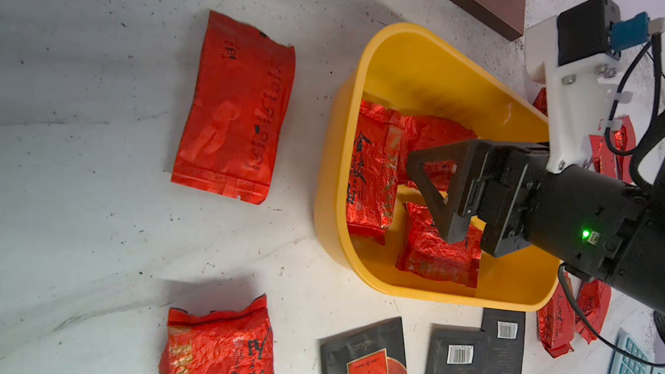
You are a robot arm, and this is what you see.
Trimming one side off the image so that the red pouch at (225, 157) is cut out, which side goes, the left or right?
Left.

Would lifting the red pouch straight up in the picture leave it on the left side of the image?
Yes.

